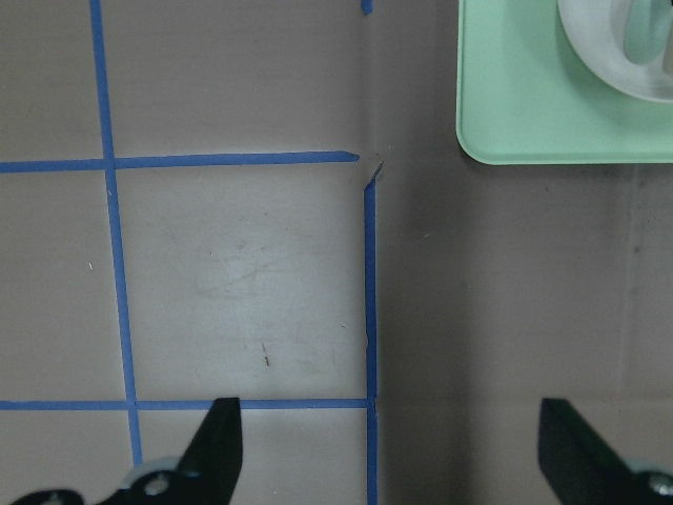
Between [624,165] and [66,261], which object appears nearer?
[624,165]

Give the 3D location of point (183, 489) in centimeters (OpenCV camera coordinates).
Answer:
(-3.1, 4.6, 9.4)

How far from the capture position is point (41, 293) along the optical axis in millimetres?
481

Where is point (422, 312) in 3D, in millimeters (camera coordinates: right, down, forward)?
(74, 58, 472)

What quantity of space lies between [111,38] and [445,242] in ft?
1.16

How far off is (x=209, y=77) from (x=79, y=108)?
0.12 meters

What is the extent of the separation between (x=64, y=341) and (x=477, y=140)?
0.45 meters

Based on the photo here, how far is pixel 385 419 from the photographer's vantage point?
49.1 cm

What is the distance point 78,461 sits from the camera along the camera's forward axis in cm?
51.1

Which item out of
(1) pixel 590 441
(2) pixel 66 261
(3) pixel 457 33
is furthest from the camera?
(2) pixel 66 261

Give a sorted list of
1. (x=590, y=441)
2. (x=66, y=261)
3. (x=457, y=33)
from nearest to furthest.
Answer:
(x=590, y=441)
(x=457, y=33)
(x=66, y=261)

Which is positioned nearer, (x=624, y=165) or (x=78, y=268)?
(x=624, y=165)

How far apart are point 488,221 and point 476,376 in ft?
0.50

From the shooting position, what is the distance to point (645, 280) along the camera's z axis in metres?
0.46

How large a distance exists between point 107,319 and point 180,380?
93mm

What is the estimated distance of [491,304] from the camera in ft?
1.54

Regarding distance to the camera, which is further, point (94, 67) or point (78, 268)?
point (78, 268)

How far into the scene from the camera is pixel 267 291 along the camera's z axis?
1.550ft

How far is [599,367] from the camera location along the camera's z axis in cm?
47.4

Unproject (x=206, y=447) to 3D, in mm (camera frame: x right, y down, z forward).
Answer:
(-30, 42, 107)

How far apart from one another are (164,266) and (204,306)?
54 mm

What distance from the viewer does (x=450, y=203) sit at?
17.86 inches

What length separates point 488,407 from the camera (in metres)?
0.48
